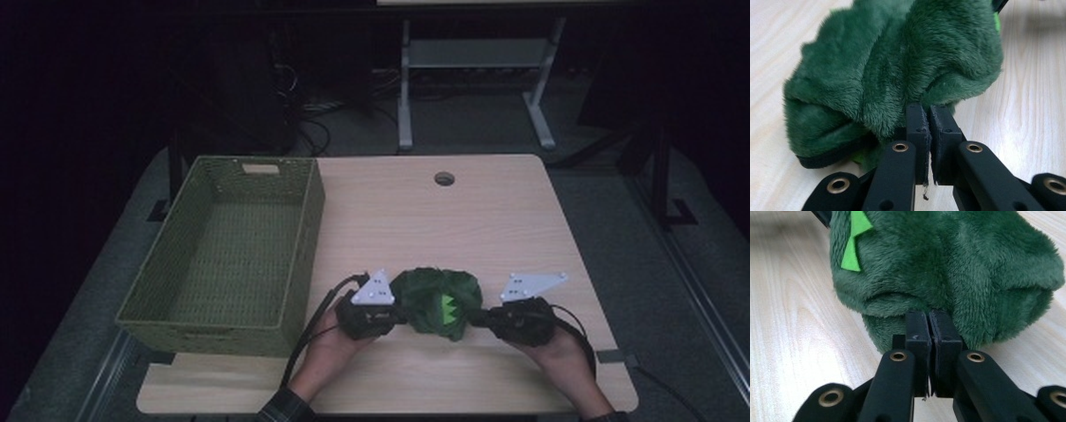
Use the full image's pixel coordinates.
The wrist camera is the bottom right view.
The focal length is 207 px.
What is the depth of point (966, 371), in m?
0.062
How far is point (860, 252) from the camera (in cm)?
11.2
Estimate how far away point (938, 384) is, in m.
0.076
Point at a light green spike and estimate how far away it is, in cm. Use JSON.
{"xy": [852, 259], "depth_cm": 11.3}
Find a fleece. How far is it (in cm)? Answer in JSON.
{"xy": [949, 255], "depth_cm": 12.1}
